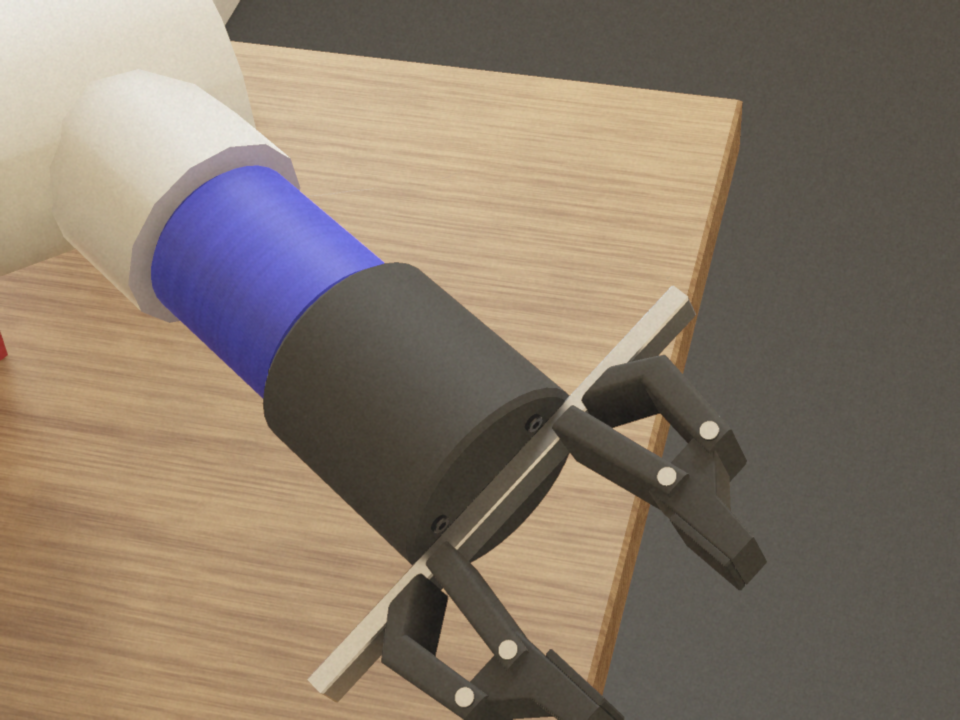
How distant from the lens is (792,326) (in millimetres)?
1680

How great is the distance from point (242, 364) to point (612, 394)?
10.1cm

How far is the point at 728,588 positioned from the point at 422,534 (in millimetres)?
1052

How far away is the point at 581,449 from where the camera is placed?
0.453 metres

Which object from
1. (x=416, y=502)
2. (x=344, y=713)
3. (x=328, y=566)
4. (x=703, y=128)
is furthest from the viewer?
(x=703, y=128)

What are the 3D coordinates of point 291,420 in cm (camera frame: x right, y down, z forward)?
(-4.8, 1.5, 46.8)

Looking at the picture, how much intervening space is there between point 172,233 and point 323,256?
0.045 meters

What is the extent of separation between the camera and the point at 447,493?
1.466ft

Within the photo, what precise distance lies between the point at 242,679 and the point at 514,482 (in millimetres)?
172

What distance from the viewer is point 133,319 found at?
0.710m

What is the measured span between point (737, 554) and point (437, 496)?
0.073 m

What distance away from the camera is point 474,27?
2040mm

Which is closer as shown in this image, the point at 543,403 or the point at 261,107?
the point at 543,403

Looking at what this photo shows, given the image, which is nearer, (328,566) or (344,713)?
(344,713)

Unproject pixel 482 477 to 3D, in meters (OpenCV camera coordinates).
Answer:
(0.001, 0.029, 0.455)

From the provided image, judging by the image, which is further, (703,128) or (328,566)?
(703,128)

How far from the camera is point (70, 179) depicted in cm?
51.0

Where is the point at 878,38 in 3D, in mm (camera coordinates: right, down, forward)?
(432, -348, 1990)

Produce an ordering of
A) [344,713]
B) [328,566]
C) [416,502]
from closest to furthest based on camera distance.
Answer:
[416,502], [344,713], [328,566]

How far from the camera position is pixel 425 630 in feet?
1.493

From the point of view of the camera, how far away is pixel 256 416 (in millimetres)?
670

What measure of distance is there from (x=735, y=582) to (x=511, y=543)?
190 mm

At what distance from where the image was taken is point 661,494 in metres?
0.439
